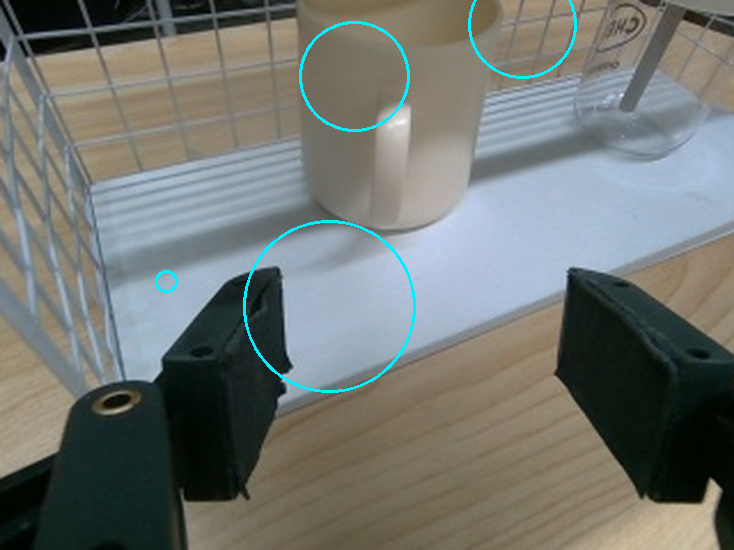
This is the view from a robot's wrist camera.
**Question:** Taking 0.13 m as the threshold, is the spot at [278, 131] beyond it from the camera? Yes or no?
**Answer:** yes

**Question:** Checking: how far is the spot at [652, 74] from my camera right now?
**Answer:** 0.252 m

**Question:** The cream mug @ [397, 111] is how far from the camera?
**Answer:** 0.168 m

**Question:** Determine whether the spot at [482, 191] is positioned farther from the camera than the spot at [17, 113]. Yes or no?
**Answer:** no

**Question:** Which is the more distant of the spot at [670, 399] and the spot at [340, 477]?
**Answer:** the spot at [340, 477]

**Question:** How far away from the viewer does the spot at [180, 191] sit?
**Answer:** 0.251 m

